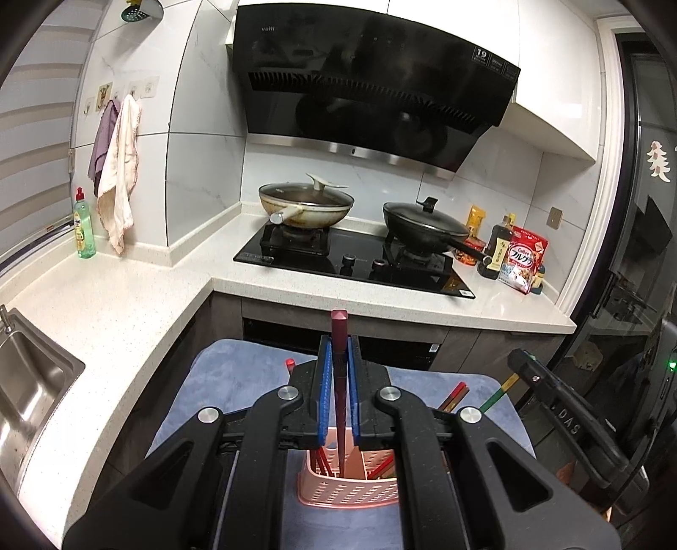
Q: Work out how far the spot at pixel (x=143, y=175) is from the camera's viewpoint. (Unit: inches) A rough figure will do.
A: Roughly 19 inches from the viewpoint.
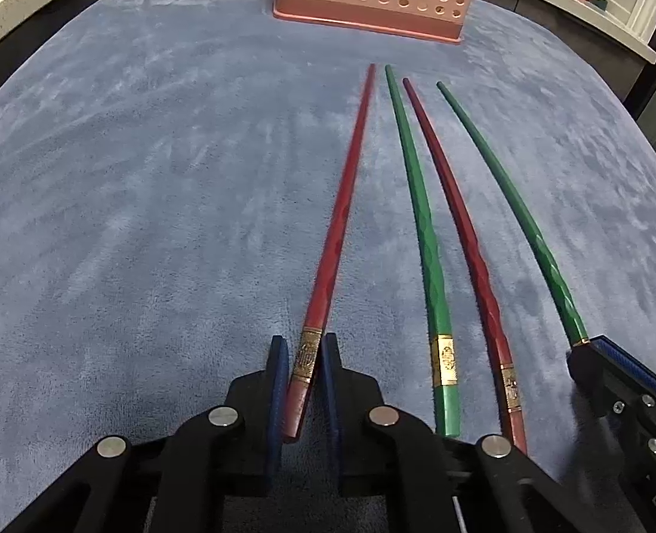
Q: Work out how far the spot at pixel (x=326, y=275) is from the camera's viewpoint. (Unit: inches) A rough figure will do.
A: Roughly 6 inches from the viewpoint.
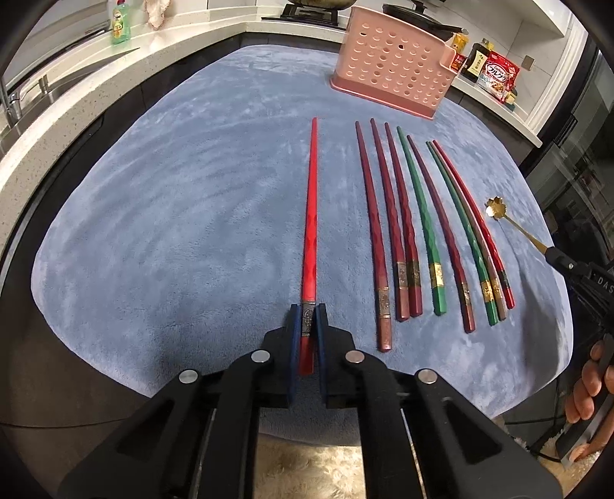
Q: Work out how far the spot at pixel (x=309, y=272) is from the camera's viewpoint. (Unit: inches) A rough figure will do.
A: Roughly 6 inches from the viewpoint.
